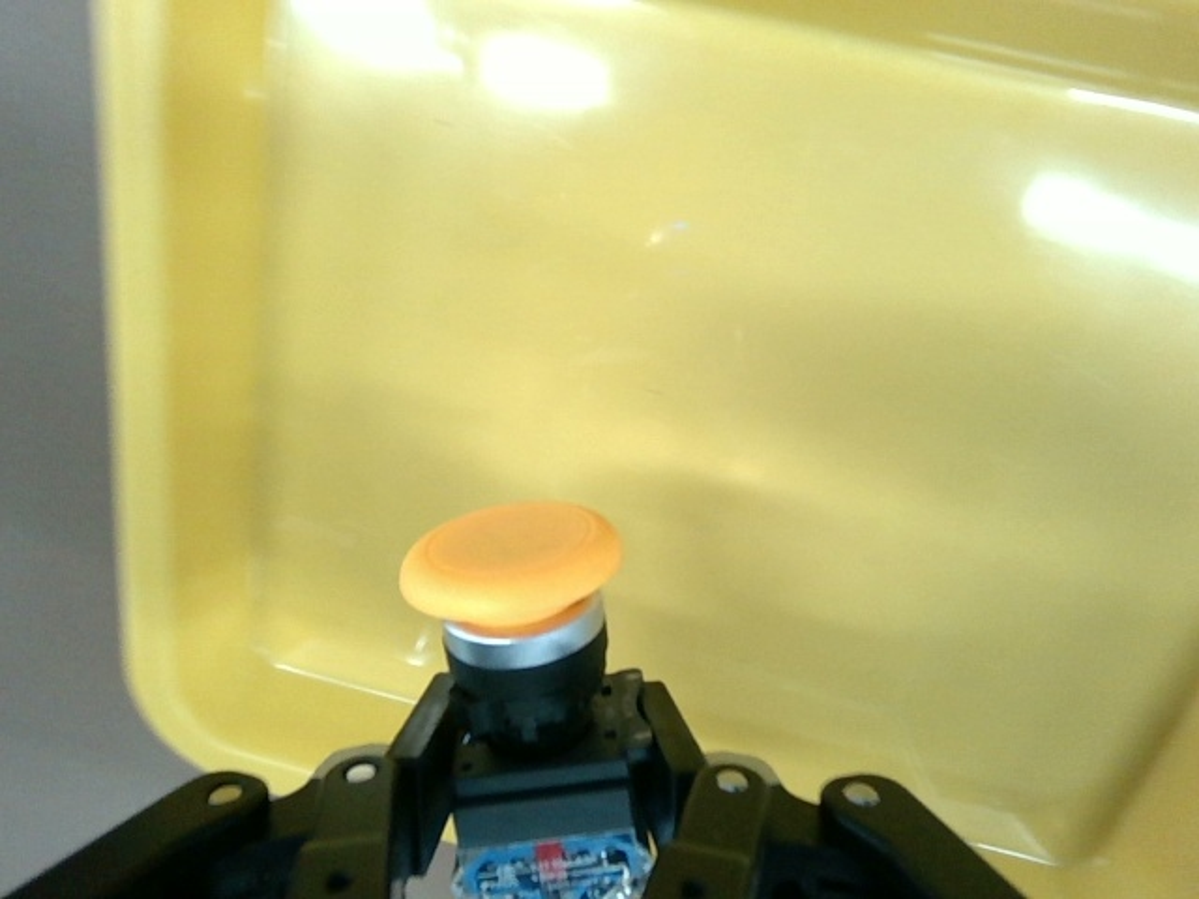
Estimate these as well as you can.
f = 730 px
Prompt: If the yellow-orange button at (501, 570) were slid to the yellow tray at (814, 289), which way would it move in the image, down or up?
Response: up

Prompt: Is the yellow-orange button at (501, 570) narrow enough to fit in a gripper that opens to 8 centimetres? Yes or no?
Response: yes

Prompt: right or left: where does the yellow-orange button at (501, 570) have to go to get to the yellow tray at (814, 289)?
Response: right

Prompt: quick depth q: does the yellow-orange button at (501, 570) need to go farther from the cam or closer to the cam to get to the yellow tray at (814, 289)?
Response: farther

